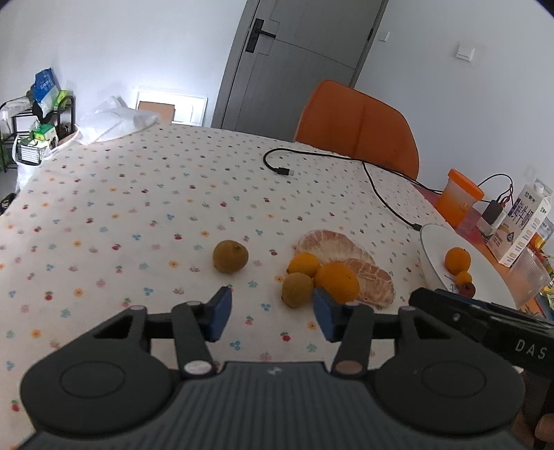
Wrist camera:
Q: For a two-finger grasp, how wide is the small brown-green fruit @ (229, 257)?
Options: 3.8 cm | 2.7 cm
A: 2.7 cm
Q: What's the depth to the white plate @ (437, 239)?
Options: 8.3 cm | 13.1 cm | 20.5 cm | 32.1 cm
A: 32.1 cm
Q: depth of the white plastic bag @ (112, 120)
Options: 17.2 cm | 9.8 cm | 52.4 cm | 30.0 cm
A: 30.0 cm
Q: From the camera's point of view, is the small brown-green fruit @ (229, 257) or the orange-lidded cup @ (460, 194) farther away?
Options: the small brown-green fruit | the orange-lidded cup
A: the orange-lidded cup
